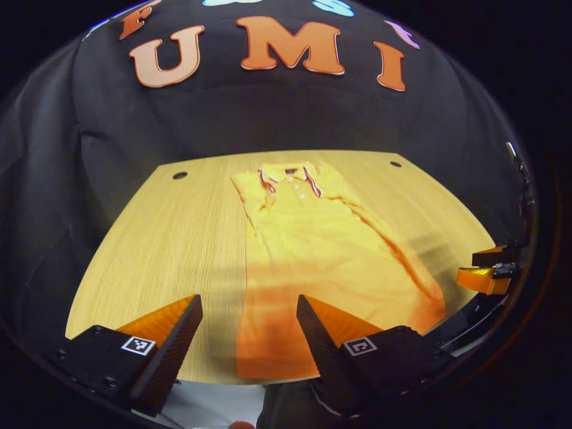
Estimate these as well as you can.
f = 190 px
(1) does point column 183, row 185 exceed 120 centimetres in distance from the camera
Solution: no
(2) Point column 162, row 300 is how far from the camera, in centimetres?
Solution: approximately 22.3 centimetres
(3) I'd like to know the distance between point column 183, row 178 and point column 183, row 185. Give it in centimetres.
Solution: approximately 5.4 centimetres
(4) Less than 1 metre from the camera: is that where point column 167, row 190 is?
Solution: yes
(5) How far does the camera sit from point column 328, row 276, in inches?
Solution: approximately 11.2 inches
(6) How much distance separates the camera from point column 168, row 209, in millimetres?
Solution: approximately 422 millimetres
